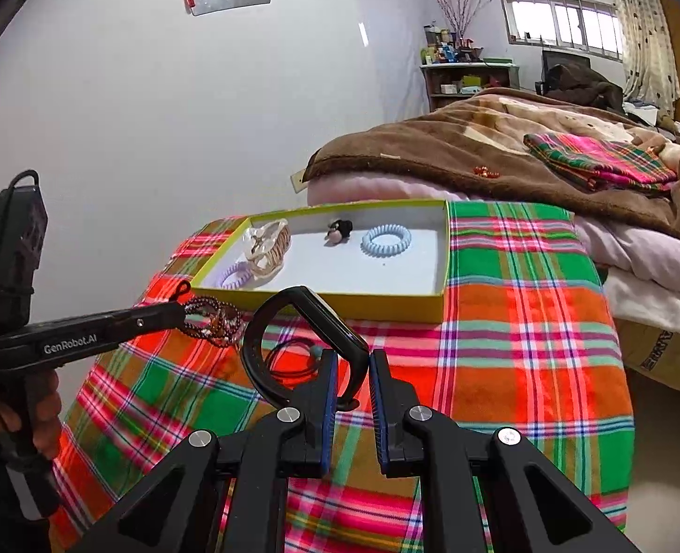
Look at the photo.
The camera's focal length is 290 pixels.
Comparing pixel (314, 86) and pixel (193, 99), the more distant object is pixel (314, 86).
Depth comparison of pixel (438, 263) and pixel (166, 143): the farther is pixel (166, 143).
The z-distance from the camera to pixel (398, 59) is 156 cm.
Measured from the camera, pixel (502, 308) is 21 cm away.
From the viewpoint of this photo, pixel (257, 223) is 41 cm away.
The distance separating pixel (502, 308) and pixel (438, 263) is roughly 8 cm.
